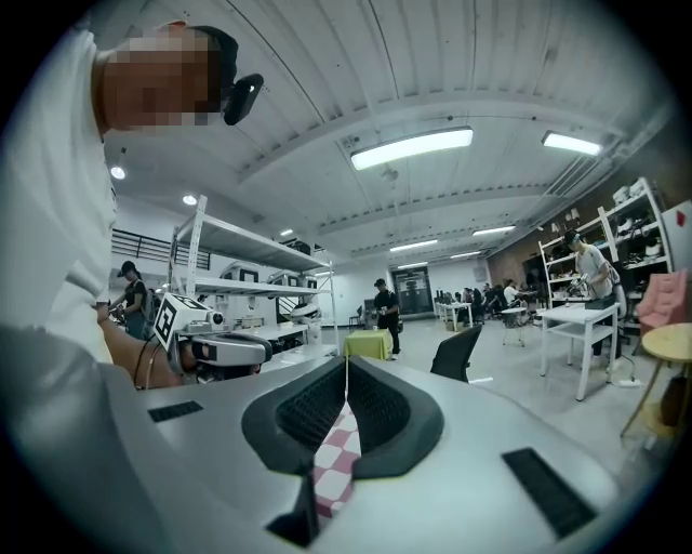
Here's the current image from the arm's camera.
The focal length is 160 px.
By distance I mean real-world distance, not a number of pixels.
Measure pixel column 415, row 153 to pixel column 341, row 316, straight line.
Just about 4.73 metres.

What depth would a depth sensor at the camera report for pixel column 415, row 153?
The depth is 1.31 metres.

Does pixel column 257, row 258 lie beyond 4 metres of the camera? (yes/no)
no

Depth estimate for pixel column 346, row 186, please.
2.32 metres.

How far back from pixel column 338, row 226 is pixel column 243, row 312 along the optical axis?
Approximately 1.42 metres.

